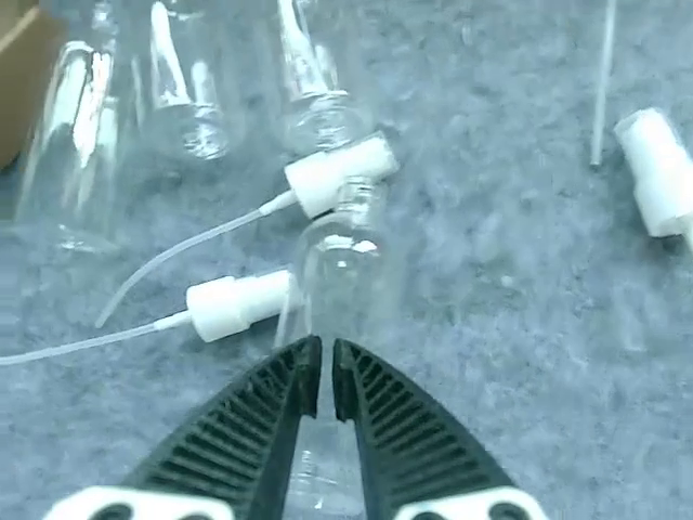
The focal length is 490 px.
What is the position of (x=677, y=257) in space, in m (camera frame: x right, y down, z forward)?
(0.111, -0.001, 0.171)

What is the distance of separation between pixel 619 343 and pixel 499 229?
57 millimetres

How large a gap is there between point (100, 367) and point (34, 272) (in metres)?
0.058

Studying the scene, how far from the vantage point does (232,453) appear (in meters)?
0.088

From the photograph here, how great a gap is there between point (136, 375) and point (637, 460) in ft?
0.612

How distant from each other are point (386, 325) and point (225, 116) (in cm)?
11.7

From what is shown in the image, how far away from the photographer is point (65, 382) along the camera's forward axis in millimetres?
205

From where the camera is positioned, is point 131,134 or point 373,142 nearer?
point 373,142

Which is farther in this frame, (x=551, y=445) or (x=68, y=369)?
(x=68, y=369)

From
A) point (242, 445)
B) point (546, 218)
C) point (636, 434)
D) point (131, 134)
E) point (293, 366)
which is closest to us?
point (242, 445)

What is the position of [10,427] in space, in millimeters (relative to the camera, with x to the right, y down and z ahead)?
(-147, 70, 205)

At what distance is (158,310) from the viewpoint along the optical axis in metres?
0.205

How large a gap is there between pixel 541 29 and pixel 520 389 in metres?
0.145

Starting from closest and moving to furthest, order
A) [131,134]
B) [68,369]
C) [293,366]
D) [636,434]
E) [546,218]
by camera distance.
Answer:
[293,366] < [636,434] < [546,218] < [68,369] < [131,134]

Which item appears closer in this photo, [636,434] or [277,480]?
[277,480]

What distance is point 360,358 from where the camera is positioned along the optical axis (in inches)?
4.66

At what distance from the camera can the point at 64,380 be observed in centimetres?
20.6

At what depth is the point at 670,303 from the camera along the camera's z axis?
0.551ft

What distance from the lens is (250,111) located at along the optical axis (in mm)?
220

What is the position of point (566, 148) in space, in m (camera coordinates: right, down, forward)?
(0.080, -0.043, 0.188)

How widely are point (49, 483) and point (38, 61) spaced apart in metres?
0.182

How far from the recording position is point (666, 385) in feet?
0.532

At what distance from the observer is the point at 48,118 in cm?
22.7
